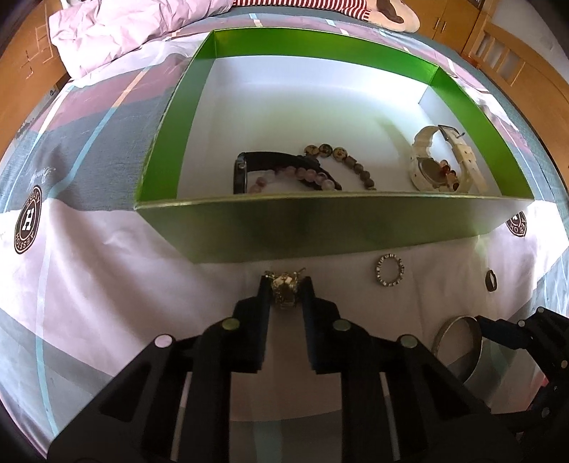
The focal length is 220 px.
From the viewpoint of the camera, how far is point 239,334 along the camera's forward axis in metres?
0.075

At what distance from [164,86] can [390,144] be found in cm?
27.5

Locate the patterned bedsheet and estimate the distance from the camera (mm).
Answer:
(104,250), 123 mm

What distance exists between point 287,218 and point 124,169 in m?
0.167

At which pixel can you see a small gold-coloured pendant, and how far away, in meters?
[284, 290], 0.120 meters

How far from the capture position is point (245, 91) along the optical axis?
20.1 centimetres

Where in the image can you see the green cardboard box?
(320,232)

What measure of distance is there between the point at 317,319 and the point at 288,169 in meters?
0.099

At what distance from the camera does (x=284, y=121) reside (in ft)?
0.607

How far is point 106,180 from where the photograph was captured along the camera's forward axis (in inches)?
5.75

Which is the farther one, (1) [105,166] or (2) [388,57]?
(2) [388,57]

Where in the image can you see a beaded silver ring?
(389, 275)

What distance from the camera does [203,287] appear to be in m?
0.123

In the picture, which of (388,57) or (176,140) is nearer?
(176,140)

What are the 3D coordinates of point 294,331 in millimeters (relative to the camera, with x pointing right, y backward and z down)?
(6, -118, 57)

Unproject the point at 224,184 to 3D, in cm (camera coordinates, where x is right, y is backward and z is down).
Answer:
(-4.3, -15.3, -3.4)

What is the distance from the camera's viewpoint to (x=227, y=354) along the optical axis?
66 millimetres

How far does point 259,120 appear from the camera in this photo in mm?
183

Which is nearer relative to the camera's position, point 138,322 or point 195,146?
point 138,322

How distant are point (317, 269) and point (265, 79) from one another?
0.208m

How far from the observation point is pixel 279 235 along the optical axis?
3.77 inches
